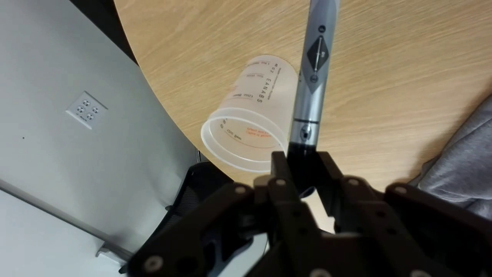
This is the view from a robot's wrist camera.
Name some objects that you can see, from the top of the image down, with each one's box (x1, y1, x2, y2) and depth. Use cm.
translucent plastic cup: [201, 55, 298, 172], 25.2 cm
white electrical outlet: [66, 91, 107, 129], 120.6 cm
gray cloth: [409, 95, 492, 219], 35.2 cm
black mesh chair: [144, 161, 233, 245], 137.3 cm

